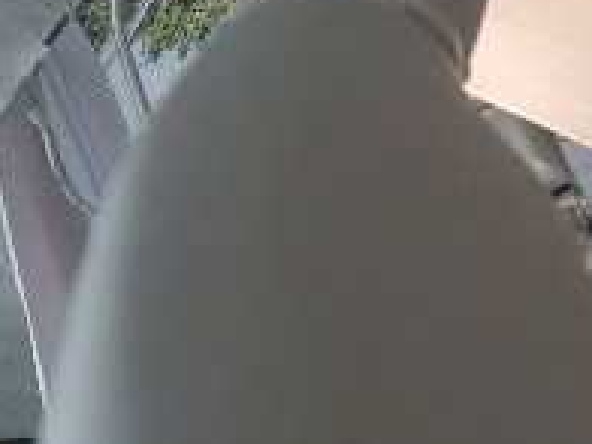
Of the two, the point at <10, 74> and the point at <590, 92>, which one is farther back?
The point at <10, 74>.
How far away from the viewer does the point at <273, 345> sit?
4.6cm.
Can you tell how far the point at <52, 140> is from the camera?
96.0cm.
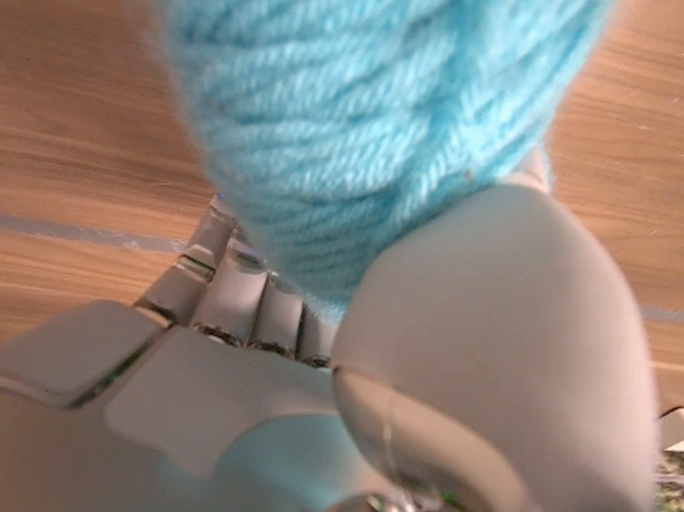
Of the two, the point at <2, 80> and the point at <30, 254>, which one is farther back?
The point at <30, 254>.
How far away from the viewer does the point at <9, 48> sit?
22.2cm.
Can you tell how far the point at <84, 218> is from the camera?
30.2cm.
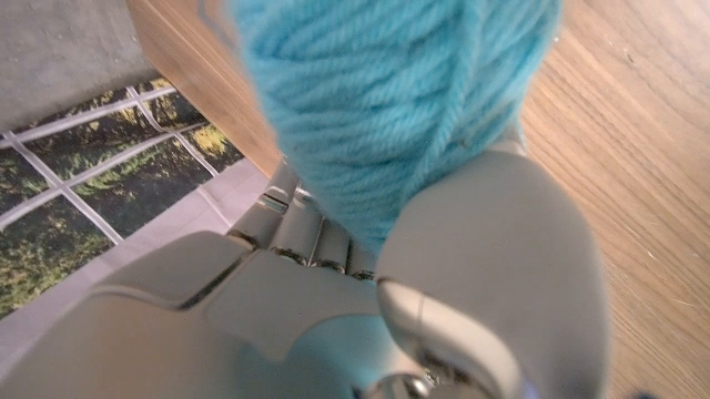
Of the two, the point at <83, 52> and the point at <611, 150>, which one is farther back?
The point at <83, 52>.
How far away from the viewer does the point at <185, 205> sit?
50.9cm.
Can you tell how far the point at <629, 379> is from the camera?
33.8cm.
